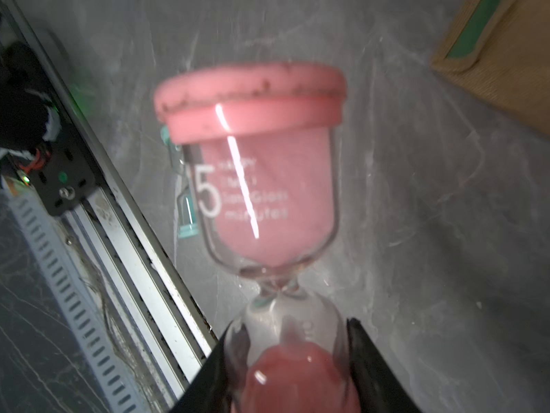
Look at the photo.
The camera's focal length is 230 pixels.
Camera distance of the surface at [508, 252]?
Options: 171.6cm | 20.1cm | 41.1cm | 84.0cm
20.1cm
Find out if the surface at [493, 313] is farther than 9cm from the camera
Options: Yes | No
Yes
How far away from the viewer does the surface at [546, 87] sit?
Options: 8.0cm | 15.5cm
15.5cm
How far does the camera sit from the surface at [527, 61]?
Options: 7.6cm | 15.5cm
15.5cm
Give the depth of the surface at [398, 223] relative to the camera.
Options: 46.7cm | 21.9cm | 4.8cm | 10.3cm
21.9cm
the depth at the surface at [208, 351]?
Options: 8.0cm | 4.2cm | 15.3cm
8.0cm
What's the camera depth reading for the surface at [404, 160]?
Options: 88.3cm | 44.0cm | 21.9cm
21.9cm
